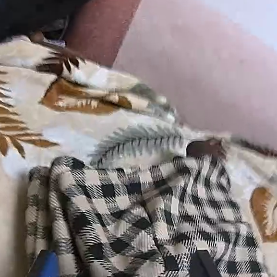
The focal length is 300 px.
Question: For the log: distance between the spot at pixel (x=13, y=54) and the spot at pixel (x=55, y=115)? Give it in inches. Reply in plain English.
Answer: In the real scene, the spot at pixel (x=13, y=54) and the spot at pixel (x=55, y=115) are separated by 4.5 inches, point to point.

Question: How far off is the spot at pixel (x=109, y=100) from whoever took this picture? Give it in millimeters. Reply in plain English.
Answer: The spot at pixel (x=109, y=100) sits 473 millimeters from the camera.

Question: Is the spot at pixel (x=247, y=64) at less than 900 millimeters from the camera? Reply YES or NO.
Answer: YES

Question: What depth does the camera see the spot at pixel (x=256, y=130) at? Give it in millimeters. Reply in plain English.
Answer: Along the camera's viewing axis, the spot at pixel (x=256, y=130) is 623 millimeters out.

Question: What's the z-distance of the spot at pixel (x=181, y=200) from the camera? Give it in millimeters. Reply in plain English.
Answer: The spot at pixel (x=181, y=200) appears at a camera distance of 271 millimeters.

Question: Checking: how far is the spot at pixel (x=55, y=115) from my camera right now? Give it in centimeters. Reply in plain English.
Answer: The spot at pixel (x=55, y=115) is at a depth of 38.3 centimeters.

